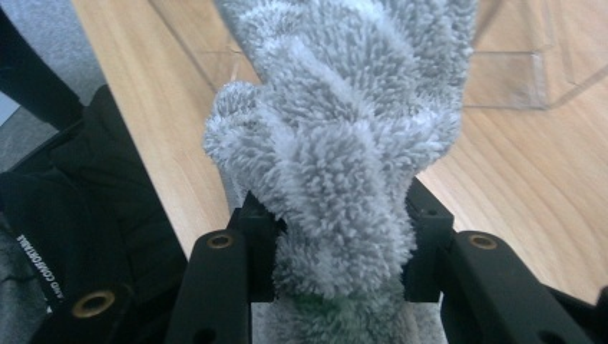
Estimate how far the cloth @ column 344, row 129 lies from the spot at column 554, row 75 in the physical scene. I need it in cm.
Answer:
It's about 24 cm.
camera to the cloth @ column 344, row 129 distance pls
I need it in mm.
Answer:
It's roughly 72 mm from the lens.
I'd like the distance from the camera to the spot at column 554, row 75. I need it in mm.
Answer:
Around 224 mm.
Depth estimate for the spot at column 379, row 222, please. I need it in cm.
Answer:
Roughly 7 cm from the viewpoint.
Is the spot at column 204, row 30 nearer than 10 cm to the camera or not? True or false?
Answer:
False.
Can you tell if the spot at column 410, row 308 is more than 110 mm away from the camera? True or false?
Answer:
False.
